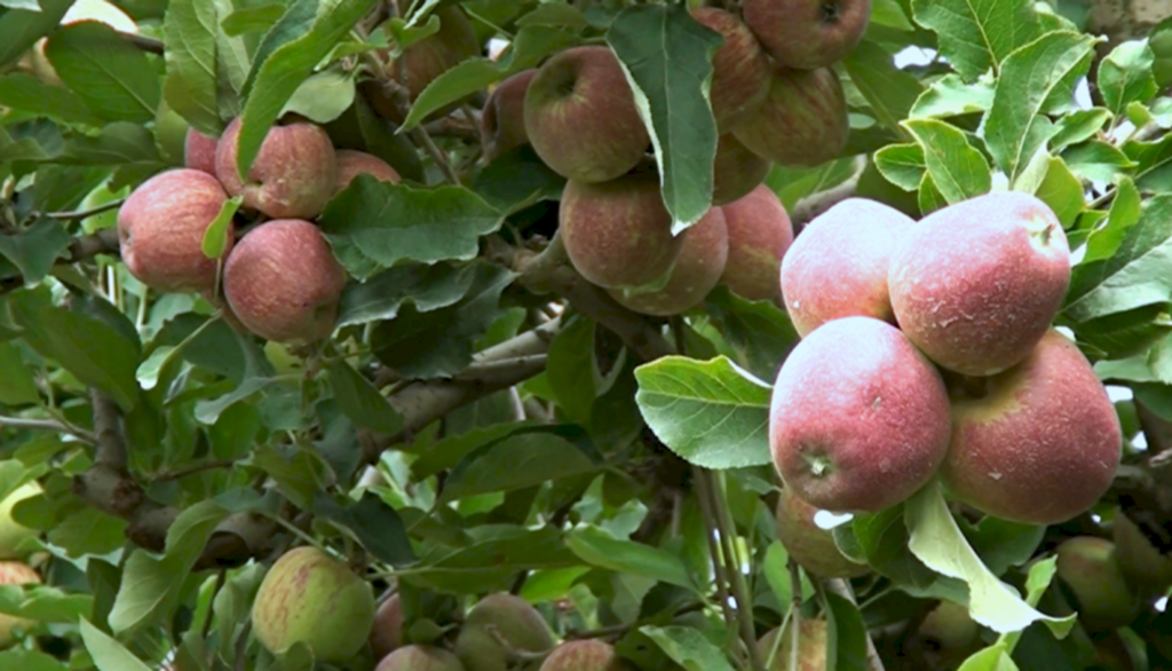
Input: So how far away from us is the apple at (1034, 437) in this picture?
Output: It's about 37.5 in away.
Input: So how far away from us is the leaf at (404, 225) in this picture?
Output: It's about 50.3 in away.
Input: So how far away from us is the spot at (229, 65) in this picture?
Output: It's about 52.0 in away.
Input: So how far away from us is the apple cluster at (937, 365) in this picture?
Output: It's about 38.1 in away.
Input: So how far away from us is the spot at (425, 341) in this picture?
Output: It's about 54.1 in away.
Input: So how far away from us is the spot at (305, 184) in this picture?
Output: It's about 50.5 in away.
